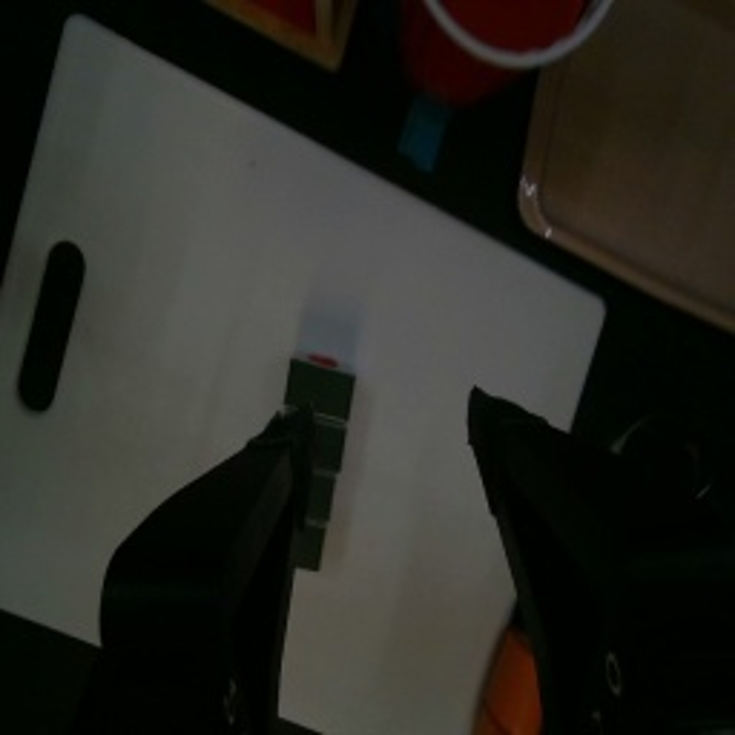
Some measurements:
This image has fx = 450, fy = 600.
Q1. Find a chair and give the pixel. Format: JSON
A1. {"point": null}

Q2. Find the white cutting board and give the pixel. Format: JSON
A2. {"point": [173, 432]}

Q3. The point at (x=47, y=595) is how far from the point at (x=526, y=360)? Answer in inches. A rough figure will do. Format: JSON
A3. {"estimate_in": 14}

